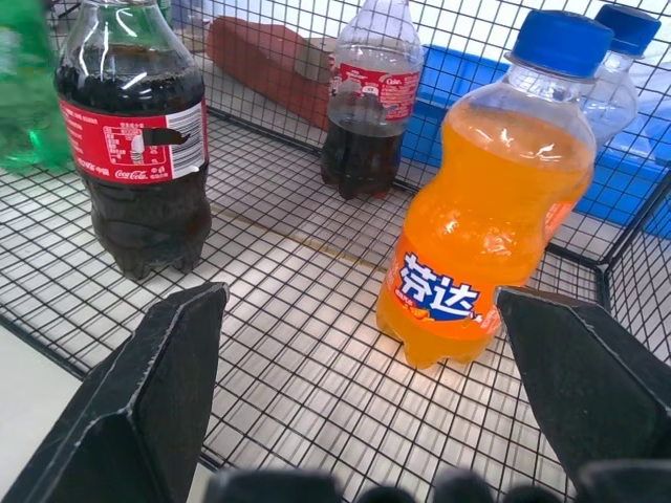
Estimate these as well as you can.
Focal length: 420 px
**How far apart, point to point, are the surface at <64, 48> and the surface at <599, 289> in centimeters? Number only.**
35.5

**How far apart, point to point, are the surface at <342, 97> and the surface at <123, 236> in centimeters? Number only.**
18.2

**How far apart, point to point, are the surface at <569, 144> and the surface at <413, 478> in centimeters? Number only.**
14.9

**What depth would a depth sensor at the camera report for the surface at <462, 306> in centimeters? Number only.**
19.5

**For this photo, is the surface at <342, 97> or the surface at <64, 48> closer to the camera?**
surface at <64, 48>

